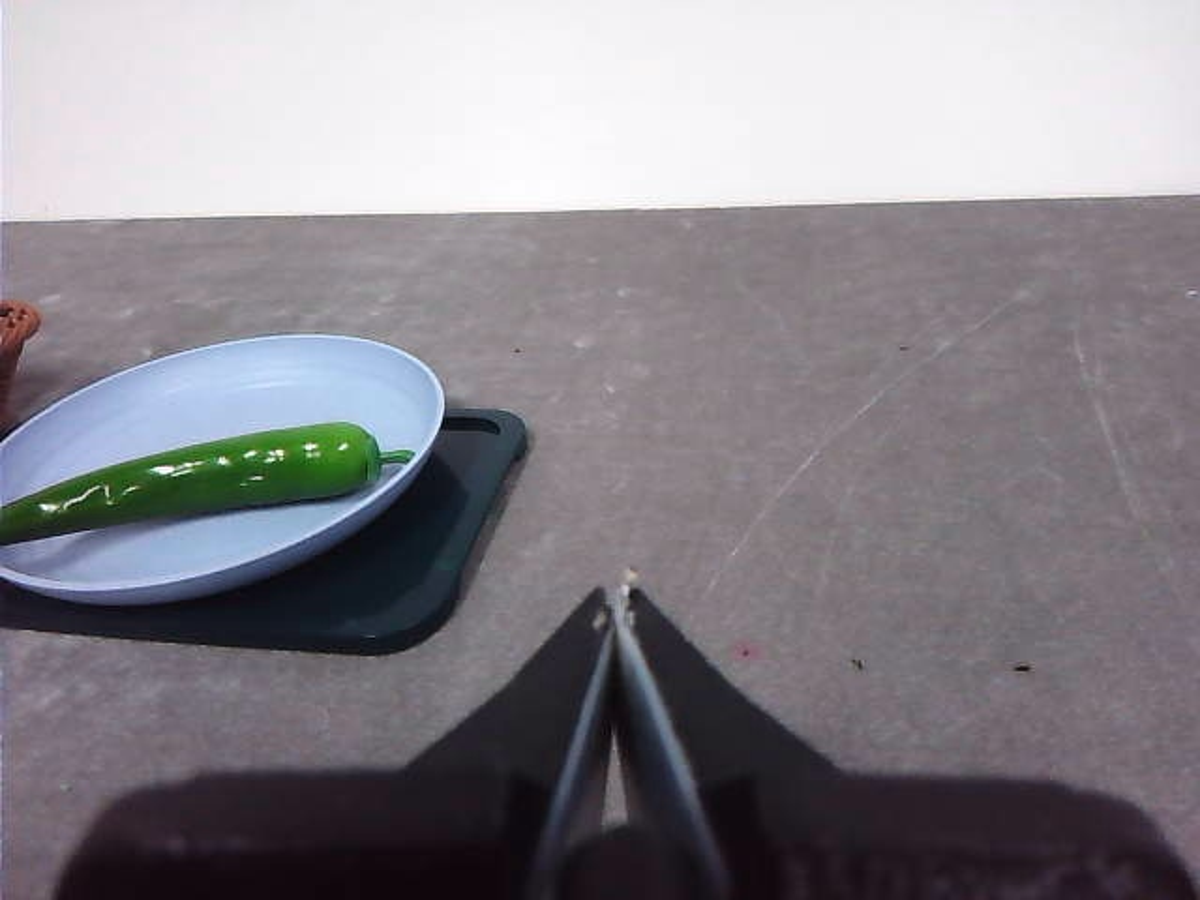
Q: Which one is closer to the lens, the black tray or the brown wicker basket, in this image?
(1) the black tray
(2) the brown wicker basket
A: 1
